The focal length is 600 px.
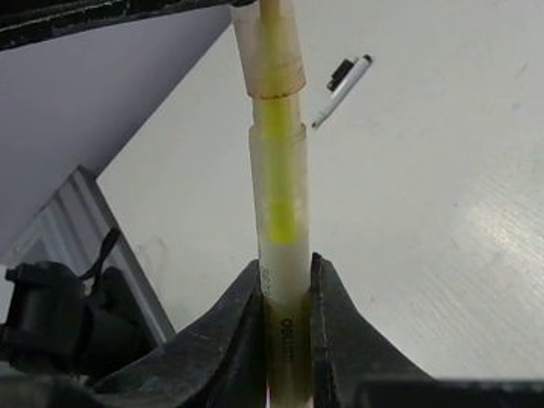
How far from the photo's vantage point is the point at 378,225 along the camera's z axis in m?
0.49

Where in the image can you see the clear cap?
[270,28]

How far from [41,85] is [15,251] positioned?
0.757 ft

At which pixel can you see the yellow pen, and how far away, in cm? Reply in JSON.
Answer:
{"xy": [282, 188], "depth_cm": 10.7}

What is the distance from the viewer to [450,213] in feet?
1.50

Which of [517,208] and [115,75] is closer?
[517,208]

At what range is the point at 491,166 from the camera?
45.2 cm

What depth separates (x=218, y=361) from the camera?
0.09 metres

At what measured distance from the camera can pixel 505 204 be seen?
43.4cm

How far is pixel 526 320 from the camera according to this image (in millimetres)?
391

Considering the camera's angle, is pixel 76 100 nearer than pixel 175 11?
No

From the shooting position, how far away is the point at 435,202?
1.540 ft

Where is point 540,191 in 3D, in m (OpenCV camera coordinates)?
(0.195, -0.009, 0.421)

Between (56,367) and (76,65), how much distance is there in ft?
1.25

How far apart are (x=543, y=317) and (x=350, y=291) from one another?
6.01 inches

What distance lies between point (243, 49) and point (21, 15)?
0.04 m

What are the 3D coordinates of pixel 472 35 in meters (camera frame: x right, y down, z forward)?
(0.177, -0.149, 0.515)

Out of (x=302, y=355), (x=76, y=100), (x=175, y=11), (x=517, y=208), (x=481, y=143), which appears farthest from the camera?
(x=76, y=100)

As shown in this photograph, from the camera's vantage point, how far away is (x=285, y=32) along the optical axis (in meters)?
0.10
